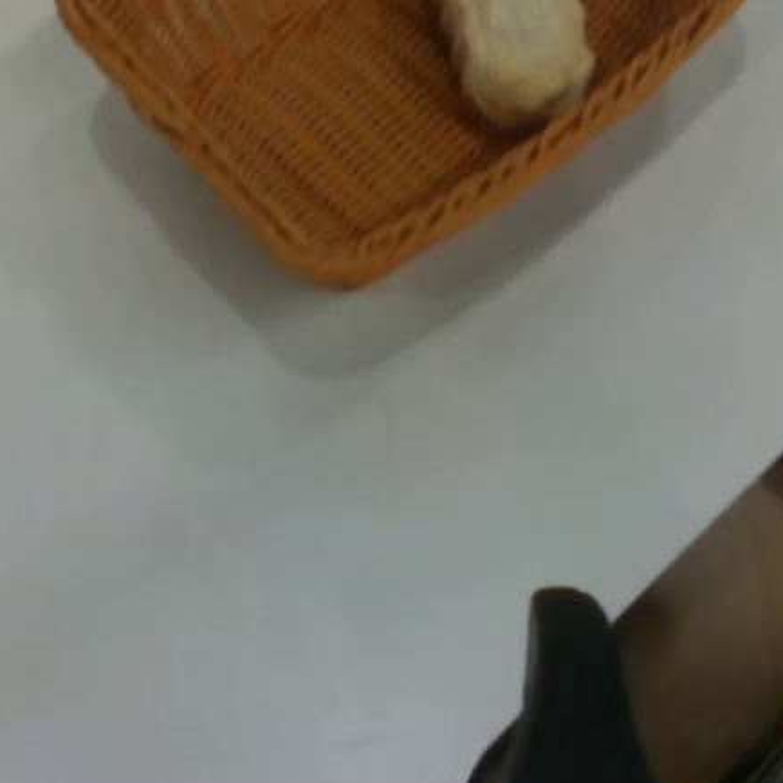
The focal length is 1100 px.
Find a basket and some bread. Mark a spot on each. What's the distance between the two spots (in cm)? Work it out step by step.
Basket: pixel (305, 87), depth ~ 54.5 cm
Bread: pixel (525, 60), depth ~ 50.7 cm
Difference in the image plane ~ 10.3 cm
Depth difference = 54.5 - 50.7 = 3.8 cm
Distance = sqrt(difference in the image plane**2 + depth difference**2) = sqrt(10.3**2 + 3.8**2) = 11.0 cm
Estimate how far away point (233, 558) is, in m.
0.47
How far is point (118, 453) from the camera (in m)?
0.48
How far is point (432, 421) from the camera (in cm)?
48.9
